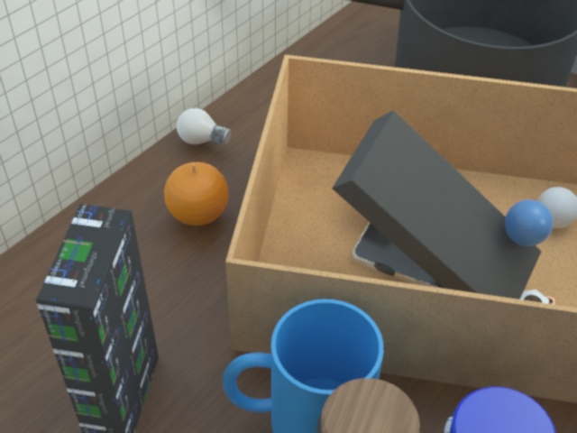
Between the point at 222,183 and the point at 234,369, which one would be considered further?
the point at 222,183

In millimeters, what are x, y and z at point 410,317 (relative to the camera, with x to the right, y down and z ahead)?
(94, 78, 651)

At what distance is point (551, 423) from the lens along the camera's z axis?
22.62 inches

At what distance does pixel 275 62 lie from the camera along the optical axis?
99.6cm

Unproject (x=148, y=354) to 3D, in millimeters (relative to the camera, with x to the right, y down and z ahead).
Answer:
(-114, 112, 684)

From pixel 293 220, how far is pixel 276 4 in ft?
1.163

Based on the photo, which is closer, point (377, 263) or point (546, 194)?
point (377, 263)

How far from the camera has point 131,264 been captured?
1.968ft

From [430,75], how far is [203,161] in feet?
0.824

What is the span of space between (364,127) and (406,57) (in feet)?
0.385

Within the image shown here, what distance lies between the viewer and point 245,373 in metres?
0.712

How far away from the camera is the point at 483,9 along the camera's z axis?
1023mm

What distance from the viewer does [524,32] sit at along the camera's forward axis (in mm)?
1018

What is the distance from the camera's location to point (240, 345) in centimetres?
72.0

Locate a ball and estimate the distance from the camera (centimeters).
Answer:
(528, 223), 70.1 centimeters

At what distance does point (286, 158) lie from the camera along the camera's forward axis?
883 millimetres

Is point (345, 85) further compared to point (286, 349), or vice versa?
point (345, 85)

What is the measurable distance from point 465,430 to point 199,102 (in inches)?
23.05
